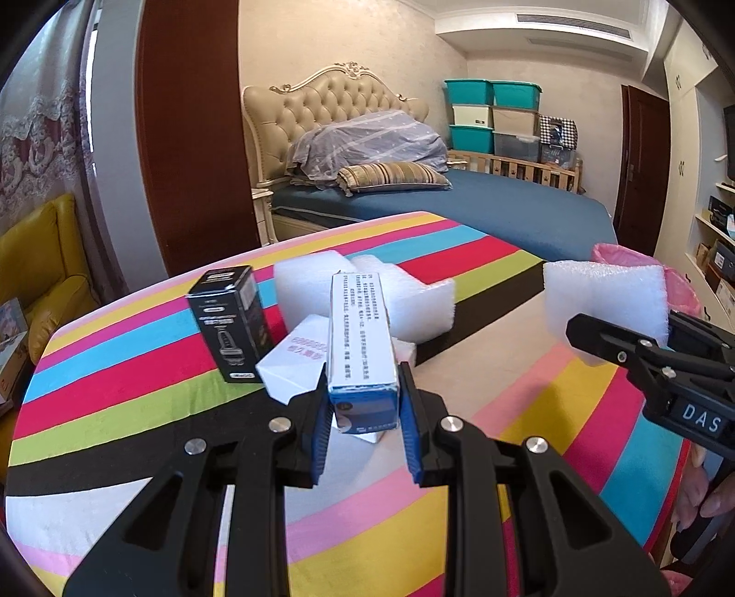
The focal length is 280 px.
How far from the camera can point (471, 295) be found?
298 mm

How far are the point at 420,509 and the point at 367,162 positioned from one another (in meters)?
1.773

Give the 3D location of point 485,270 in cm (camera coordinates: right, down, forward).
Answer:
(15.2, -4.0, 34.3)

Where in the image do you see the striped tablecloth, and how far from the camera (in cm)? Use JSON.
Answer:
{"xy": [138, 391], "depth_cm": 19.1}

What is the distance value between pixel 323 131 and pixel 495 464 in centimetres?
179.5

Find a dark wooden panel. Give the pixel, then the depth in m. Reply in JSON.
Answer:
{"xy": [193, 138], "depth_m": 0.487}

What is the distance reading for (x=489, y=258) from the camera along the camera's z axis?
37.3cm

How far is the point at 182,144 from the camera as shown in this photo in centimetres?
47.5

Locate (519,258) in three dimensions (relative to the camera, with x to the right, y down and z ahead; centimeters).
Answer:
(22.5, -6.5, 37.3)

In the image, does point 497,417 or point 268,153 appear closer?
point 497,417

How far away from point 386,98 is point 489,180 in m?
1.281

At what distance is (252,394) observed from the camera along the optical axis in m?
0.197

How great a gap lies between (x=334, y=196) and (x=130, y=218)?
106.4 cm

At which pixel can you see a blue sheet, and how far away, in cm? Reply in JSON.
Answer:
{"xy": [483, 211], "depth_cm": 102.0}

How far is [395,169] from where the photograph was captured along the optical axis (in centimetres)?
131.1

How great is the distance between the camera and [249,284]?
18.2 centimetres

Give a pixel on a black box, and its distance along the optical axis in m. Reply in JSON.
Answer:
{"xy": [230, 322], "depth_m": 0.170}

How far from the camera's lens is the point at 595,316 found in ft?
0.363

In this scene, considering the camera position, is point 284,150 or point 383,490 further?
point 284,150

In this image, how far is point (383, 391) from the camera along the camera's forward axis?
9.2cm

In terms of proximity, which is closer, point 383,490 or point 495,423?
point 383,490
